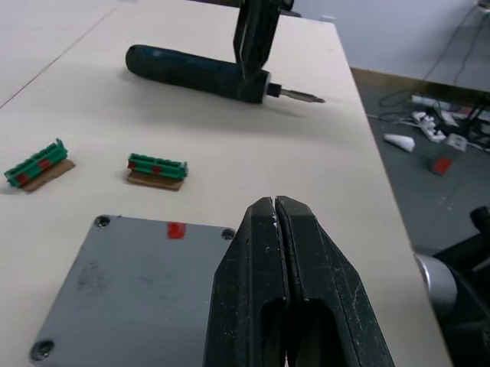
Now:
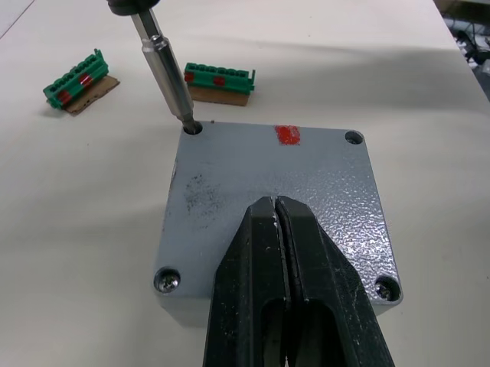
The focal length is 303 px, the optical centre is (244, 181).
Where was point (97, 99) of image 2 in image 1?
[52, 179]
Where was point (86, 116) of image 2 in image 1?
[38, 194]
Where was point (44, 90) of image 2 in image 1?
[6, 173]
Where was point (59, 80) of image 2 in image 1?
[20, 165]
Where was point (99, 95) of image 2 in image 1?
[54, 176]
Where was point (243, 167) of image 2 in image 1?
[131, 259]
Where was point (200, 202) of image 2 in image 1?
[87, 287]
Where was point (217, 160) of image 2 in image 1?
[111, 252]
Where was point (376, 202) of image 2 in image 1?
hidden
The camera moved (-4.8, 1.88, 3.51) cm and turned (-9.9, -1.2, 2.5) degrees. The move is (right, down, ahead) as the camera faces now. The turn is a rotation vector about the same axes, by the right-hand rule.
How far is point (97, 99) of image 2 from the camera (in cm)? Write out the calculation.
Match in image 1: (52, 179)
Lens distortion: small
Without the rotation = (52, 179) rotated by (9.9, 1.2, -2.5) degrees = (57, 135)
Parallax in x = 57 - 97 = -40 px
Pixels from centre = 57 - 244 = -187 px
Depth = (focal length · move right - pixels from centre · move ahead) / parallax = (303 · (-4.8) - (-187) · 3.51) / (-40) = (-1454.4 - (-656.37)) / (-40) = -798.03 / (-40) = 20.0 cm
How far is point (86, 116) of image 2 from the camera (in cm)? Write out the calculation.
Match in image 1: (38, 194)
Lens distortion: small
Without the rotation = (38, 194) rotated by (9.9, 1.2, -2.5) degrees = (46, 150)
Parallax in x = 46 - 86 = -40 px
Pixels from centre = 46 - 244 = -198 px
Depth = (focal length · move right - pixels from centre · move ahead) / parallax = (303 · (-4.8) - (-198) · 3.51) / (-40) = (-1454.4 - (-694.98)) / (-40) = -759.42 / (-40) = 19.0 cm
